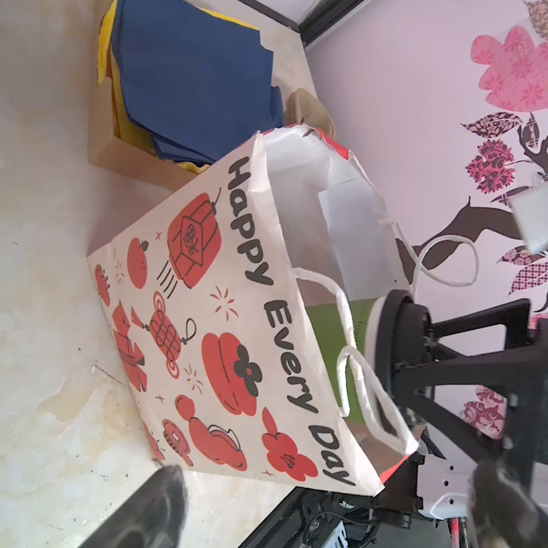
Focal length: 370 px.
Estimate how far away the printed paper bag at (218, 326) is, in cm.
23.7
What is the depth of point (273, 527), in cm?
46.1
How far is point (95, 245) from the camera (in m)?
0.363
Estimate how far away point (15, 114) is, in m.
0.331
